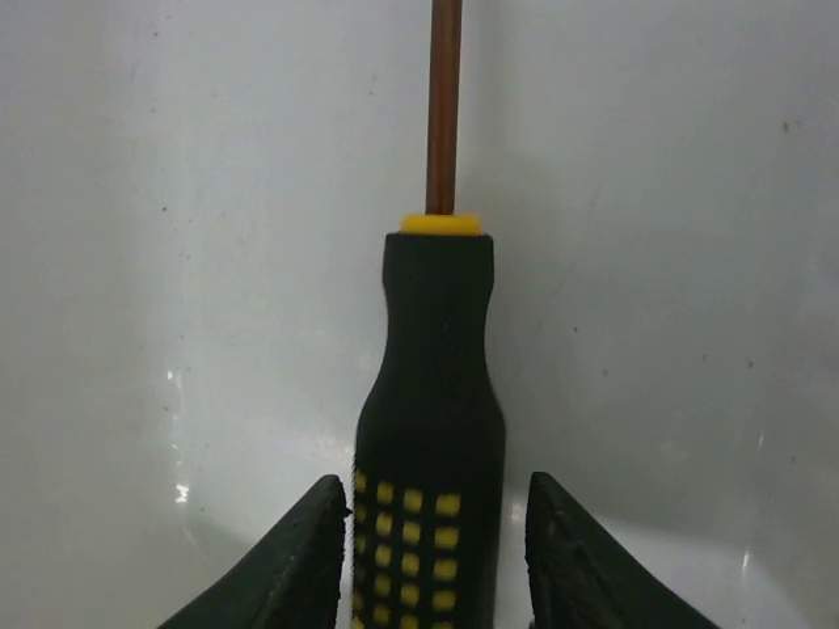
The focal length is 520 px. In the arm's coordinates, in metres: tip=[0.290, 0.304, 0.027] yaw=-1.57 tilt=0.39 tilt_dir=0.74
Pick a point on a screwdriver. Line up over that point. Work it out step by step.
Screwdriver: at (431, 419)
Going straight down, the gripper lands at: (435, 502)
Gap right in the image ≈ 0.002 m
Gap up in the image ≈ 0.019 m
Image right, in the arm's axes = (cos(yaw), sin(yaw)) = (cos(-1.57), sin(-1.57)) = (0.001, -1.000)
Image up, in the arm's axes = (-sin(yaw), cos(yaw)) = (1.000, 0.001)
Move = gap right * image right + gap up * image up = 0.002 * (0.001, -1.000) + 0.019 * (1.000, 0.001) = (0.019, -0.002) m
Goal = tip + move = (0.290, 0.304) + (0.019, -0.002) = (0.309, 0.302) m
Length of the move = sqrt(0.019^2 + (-0.002)^2) = 0.019 m
Lined up already (within 0.02 m)? 0.019 < 0.02, so yes
